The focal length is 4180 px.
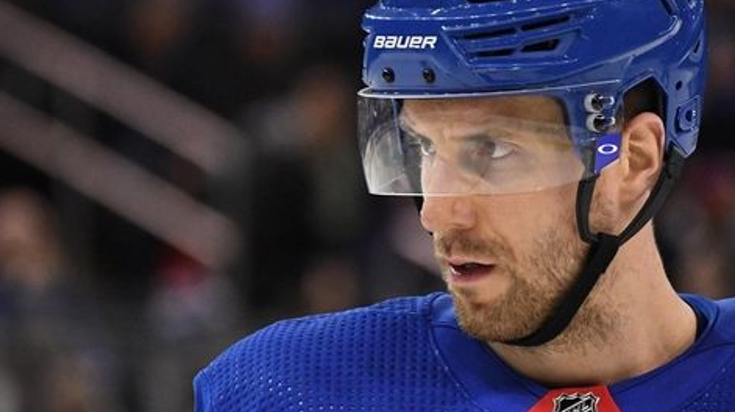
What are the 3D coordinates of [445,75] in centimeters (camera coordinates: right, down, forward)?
(9, -15, 473)

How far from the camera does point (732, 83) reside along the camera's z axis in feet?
59.2

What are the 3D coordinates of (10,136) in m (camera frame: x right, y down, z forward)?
(-1.47, -0.29, 17.23)

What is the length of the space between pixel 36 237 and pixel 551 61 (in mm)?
9372

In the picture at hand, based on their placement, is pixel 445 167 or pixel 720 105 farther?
pixel 720 105

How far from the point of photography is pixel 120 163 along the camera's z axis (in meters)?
17.2

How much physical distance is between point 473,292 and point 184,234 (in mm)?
11743

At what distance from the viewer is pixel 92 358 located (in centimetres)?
1159

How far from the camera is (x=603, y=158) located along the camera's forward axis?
16.0ft

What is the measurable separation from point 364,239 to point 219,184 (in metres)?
1.73

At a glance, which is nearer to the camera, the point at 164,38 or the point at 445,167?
the point at 445,167

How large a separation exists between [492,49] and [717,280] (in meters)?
8.50

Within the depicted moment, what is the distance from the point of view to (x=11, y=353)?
36.6 feet

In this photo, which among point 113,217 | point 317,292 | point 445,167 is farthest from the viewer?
point 113,217

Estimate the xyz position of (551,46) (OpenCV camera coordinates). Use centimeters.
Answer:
(21, -18, 476)

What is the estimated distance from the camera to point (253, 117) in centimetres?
1664

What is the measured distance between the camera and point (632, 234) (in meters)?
5.02

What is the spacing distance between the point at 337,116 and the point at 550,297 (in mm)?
9409

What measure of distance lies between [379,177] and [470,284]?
263mm

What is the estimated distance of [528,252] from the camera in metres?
4.87

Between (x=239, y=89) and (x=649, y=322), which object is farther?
(x=239, y=89)

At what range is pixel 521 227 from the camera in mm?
4849

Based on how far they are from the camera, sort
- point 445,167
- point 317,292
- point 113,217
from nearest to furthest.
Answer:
point 445,167 → point 317,292 → point 113,217
